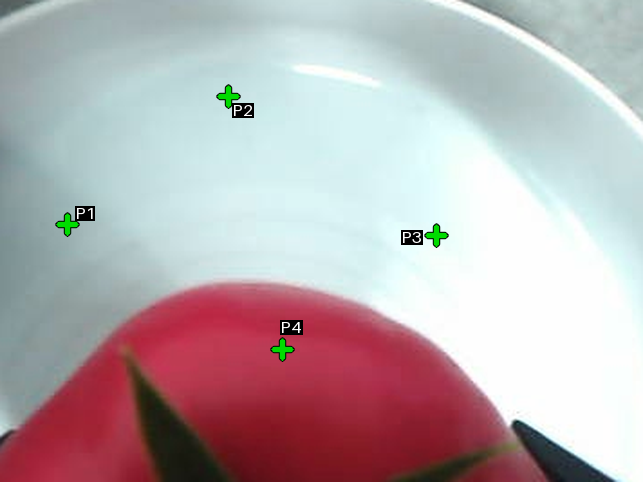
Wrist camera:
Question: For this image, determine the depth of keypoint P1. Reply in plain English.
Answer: The distance between the camera and keypoint P1 comes out to 5.7 inches.

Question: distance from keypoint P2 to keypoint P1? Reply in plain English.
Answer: A straight line from keypoint P2 to keypoint P1 would be 1.4 inches long.

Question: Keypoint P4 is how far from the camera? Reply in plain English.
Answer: Keypoint P4 lies at roughly 3.1 inches from the camera.

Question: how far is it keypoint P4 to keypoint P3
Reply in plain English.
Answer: The Euclidean distance from keypoint P4 to keypoint P3 measures 3.2 inches.

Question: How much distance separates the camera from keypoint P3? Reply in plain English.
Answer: Along the camera's viewing axis, keypoint P3 is 6.1 inches out.

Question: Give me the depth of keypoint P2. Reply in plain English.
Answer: The distance between the lens and keypoint P2 is 5.6 inches.

